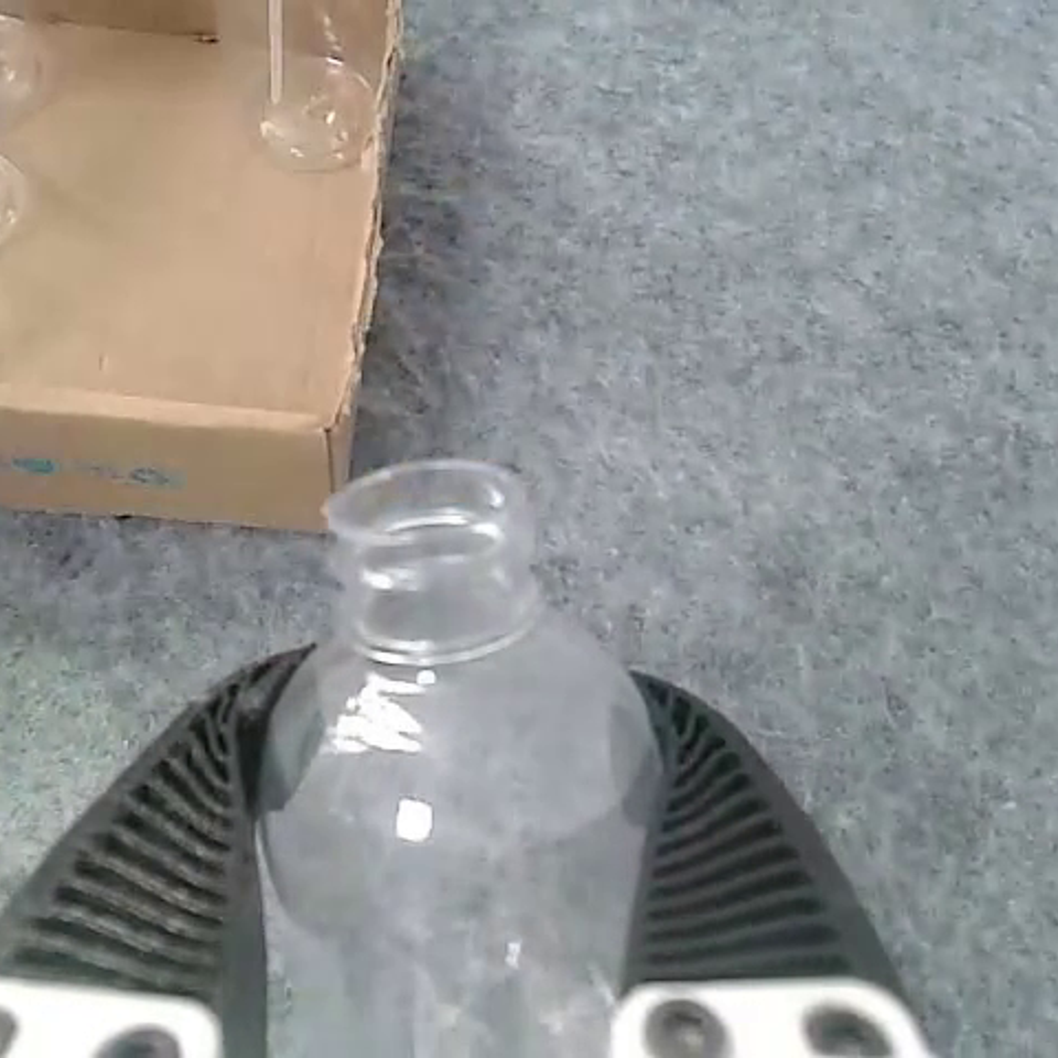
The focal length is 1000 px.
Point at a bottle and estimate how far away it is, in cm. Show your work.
Pixel: (461, 772)
Edges: (265, 759), (660, 759)
Span in the image = 660 - 265 = 395 px
True span ≈ 4.5 cm
Depth = focal length × true span / span in the image = 1000 × 4.5 / 395 = 11.4 cm
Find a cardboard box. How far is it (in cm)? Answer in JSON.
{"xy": [173, 314], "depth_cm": 25.5}
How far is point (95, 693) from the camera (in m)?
0.221
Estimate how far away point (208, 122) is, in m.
0.278
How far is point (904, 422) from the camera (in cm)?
25.3
